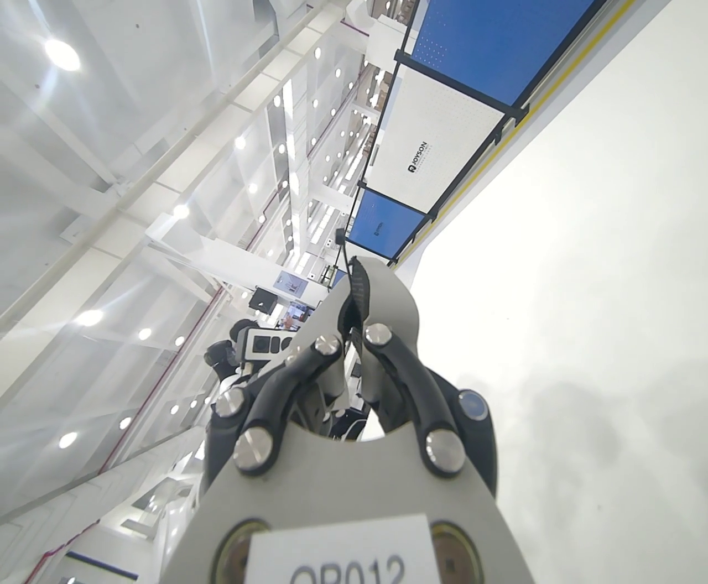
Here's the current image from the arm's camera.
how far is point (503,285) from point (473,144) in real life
2.6 meters
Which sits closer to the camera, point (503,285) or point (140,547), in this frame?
Point (503,285)
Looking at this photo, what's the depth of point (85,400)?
3.9 meters
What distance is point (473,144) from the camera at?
2.4 meters
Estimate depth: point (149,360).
4.9 meters
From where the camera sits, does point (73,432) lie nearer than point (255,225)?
Yes
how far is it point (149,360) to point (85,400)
1.1 meters
